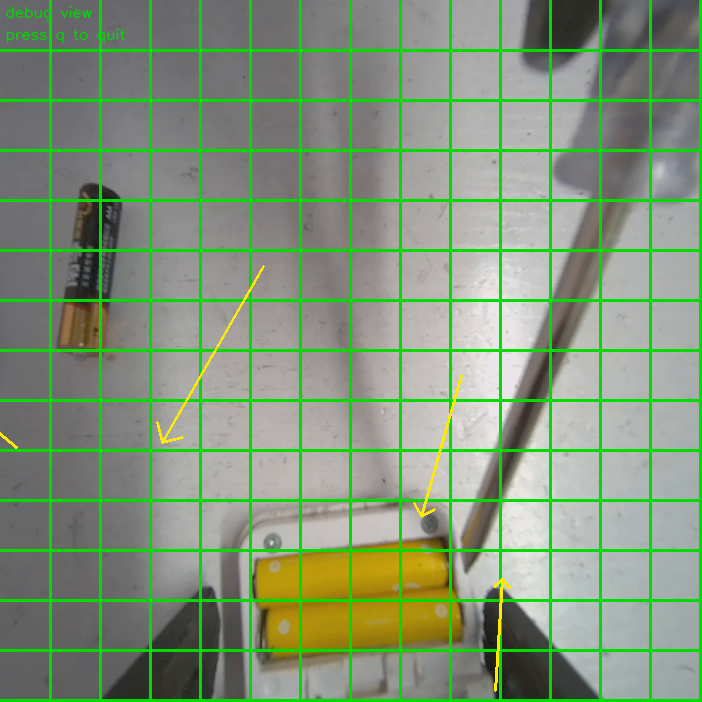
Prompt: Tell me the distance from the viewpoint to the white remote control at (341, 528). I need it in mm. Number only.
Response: 95

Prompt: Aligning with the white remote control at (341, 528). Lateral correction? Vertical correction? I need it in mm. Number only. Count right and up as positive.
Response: (+0, +16)

